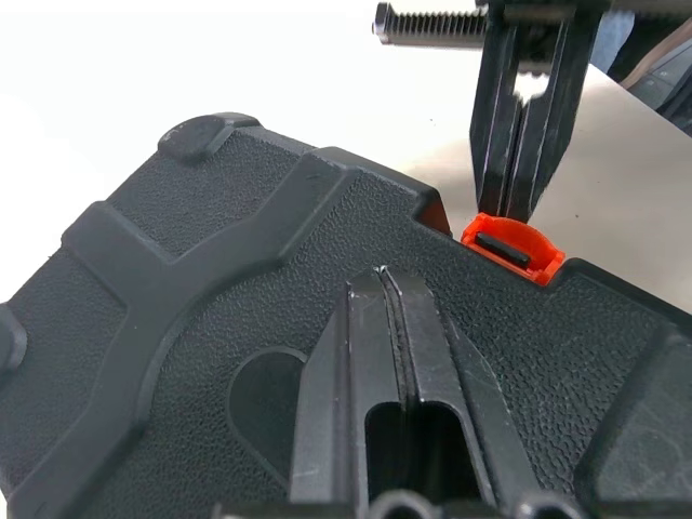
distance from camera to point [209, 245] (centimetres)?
Somewhere near 13.3 centimetres.
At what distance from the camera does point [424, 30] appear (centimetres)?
I'd say 13.7 centimetres.
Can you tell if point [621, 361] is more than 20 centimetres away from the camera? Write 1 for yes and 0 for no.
0
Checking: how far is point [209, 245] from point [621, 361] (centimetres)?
Approximately 11.2 centimetres.
